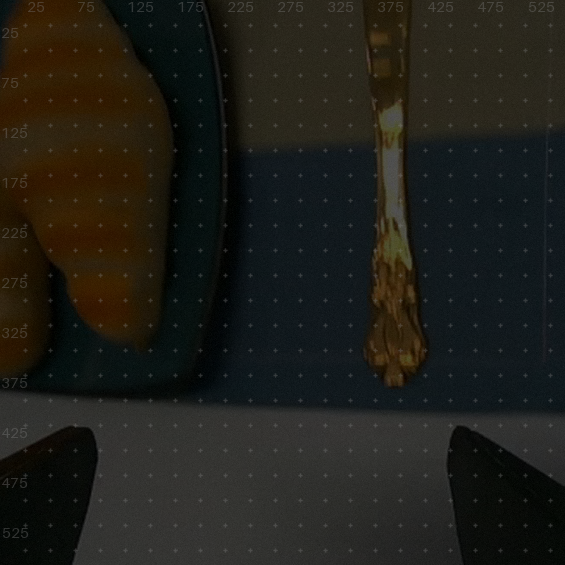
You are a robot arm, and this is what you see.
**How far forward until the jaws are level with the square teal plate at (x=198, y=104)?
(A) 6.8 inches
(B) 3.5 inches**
A

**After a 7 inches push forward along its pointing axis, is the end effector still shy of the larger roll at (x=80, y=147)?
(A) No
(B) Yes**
A

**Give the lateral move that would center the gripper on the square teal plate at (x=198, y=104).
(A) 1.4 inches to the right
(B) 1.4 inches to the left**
B

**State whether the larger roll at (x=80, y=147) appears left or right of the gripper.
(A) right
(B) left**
B

